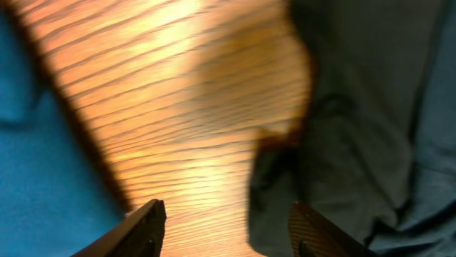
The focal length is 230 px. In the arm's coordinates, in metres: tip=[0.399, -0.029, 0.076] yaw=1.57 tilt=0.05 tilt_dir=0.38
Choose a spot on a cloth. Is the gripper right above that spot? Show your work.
Cloth: pixel (368, 38)
Going straight down, the gripper lands at: (224, 123)
Error right in the image ≈ 0.085 m
Error up in the image ≈ 0.059 m
Image right, in the arm's axes = (cos(yaw), sin(yaw)) = (cos(1.57), sin(1.57)) = (0.001, 1.000)
Image up, in the arm's axes = (-sin(yaw), cos(yaw)) = (-1.000, 0.001)
Move = error right × image right + error up × image up = 0.085 × (0.001, 1.000) + 0.059 × (-1.000, 0.001) = (-0.059, 0.085) m
Goal = tip + move = (0.399, -0.029) + (-0.059, 0.085) = (0.340, 0.056) m
Length of the move = √((-0.059)² + 0.085²) = 0.103 m
Lined up (within 0.02 m)? 0.103 ≥ 0.02, so no
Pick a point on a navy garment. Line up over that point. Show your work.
Navy garment: pixel (60, 210)
Going straight down, the gripper lands at: (224, 123)
Error right in the image ≈ -0.111 m
Error up in the image ≈ -0.045 m
Image right, in the arm's axes = (cos(yaw), sin(yaw)) = (cos(1.57), sin(1.57)) = (0.001, 1.000)
Image up, in the arm's axes = (-sin(yaw), cos(yaw)) = (-1.000, 0.001)
Move = error right × image right + error up × image up = -0.111 × (0.001, 1.000) + (-0.045) × (-1.000, 0.001) = (0.045, -0.111) m
Goal = tip + move = (0.399, -0.029) + (0.045, -0.111) = (0.444, -0.140) m
Length of the move = √(0.045² + (-0.111)²) = 0.120 m
Lined up before the move (within 0.02 m)? 0.120 ≥ 0.02, so no
